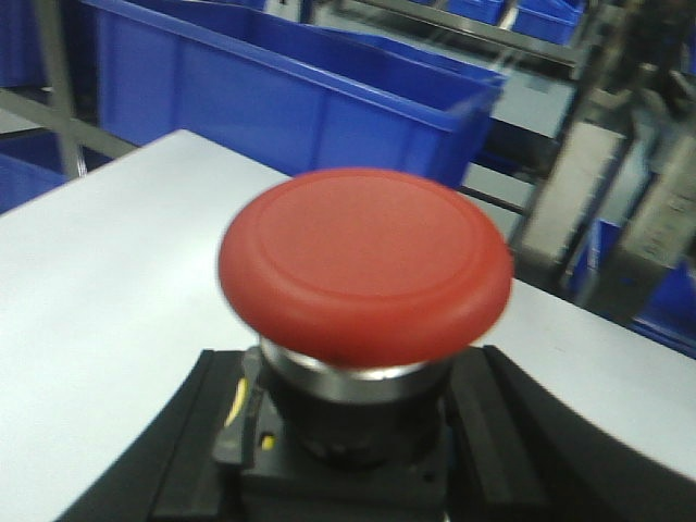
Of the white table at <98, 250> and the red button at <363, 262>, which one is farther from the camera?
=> white table
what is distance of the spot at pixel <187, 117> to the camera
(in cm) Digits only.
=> 64.1
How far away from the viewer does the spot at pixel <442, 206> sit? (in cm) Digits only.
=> 9.2
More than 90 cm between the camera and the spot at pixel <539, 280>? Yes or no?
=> no
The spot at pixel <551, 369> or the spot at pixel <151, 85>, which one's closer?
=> spot at pixel <551, 369>
